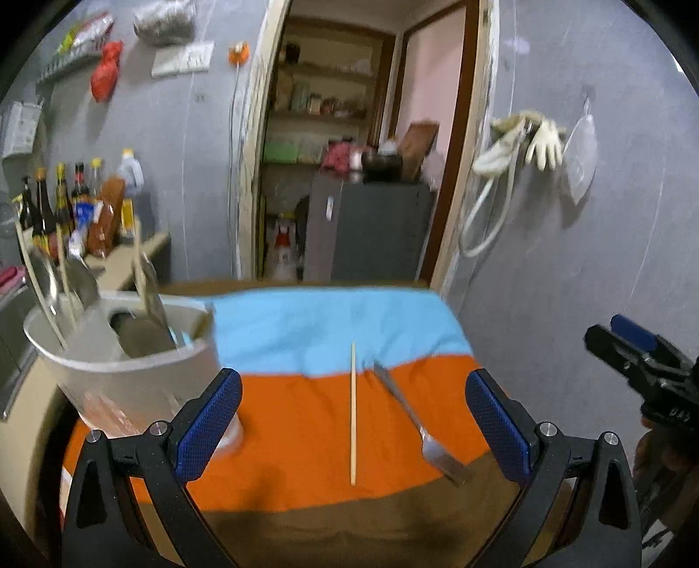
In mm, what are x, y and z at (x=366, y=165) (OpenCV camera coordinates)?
(77, -659, 1250)

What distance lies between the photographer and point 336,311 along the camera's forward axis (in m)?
0.383

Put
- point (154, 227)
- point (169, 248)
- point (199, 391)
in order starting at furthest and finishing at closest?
point (169, 248) > point (154, 227) > point (199, 391)

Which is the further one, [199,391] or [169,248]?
[169,248]

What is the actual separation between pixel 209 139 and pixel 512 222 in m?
0.973

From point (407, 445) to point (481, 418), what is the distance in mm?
170

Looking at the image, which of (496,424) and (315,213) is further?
(315,213)

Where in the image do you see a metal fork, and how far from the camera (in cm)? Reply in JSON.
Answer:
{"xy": [420, 431], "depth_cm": 24.2}

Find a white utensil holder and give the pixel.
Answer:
(126, 349)

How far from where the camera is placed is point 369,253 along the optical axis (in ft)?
4.165

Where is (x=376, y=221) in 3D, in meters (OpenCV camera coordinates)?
(0.117, -0.336, 1.193)

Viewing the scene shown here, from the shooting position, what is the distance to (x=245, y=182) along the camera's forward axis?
0.645 metres

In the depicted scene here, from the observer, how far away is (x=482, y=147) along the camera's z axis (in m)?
0.753

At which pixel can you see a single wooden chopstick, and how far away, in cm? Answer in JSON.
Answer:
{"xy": [353, 414], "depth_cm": 25.2}

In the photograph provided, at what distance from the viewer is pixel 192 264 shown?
27.30 inches

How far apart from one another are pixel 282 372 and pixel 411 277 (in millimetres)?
1234

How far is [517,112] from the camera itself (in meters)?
0.658

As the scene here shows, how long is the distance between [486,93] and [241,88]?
2.607 ft

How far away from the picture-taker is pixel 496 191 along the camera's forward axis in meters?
0.809

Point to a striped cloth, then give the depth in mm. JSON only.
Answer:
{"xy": [305, 437], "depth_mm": 220}

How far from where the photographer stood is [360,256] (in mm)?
1256
